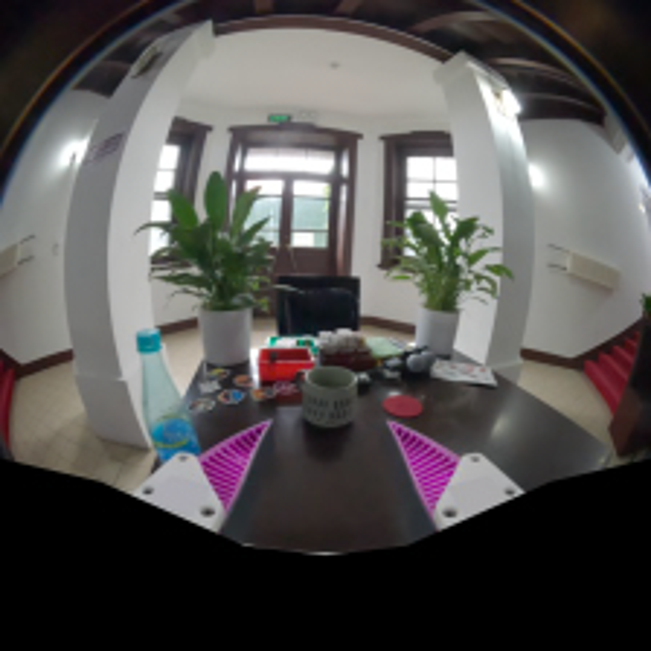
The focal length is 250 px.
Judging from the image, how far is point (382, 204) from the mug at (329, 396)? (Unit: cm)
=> ~356 cm.
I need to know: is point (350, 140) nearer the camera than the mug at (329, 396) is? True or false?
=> False.
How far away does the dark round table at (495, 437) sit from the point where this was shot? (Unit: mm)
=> ~381 mm.
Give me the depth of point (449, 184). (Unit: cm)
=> ~285 cm.
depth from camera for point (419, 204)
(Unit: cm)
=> ~322 cm.
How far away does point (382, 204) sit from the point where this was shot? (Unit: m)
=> ~3.35 m.
